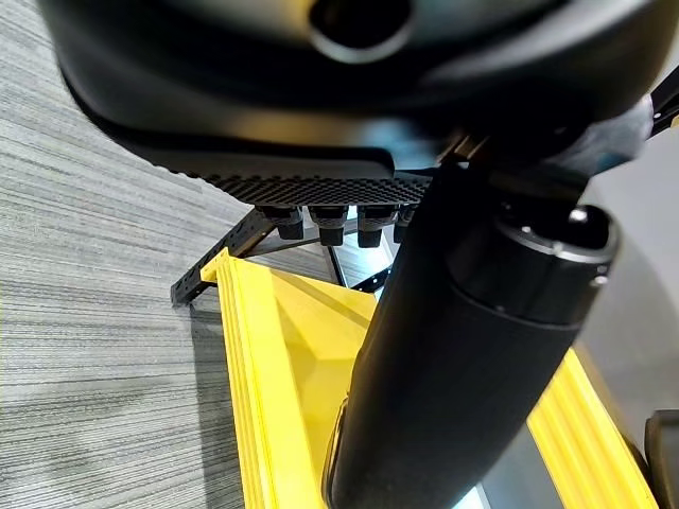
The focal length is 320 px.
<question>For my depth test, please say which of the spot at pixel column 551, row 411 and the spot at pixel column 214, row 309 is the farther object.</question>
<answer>spot at pixel column 214, row 309</answer>
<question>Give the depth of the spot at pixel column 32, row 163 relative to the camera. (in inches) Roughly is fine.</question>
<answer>23</answer>
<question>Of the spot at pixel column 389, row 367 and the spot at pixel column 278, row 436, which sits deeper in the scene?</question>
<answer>spot at pixel column 278, row 436</answer>
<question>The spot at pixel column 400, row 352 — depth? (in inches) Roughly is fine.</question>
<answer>3</answer>
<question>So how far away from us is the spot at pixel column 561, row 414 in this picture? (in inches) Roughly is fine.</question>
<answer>11</answer>
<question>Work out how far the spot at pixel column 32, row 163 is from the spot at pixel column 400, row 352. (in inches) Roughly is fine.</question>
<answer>32</answer>
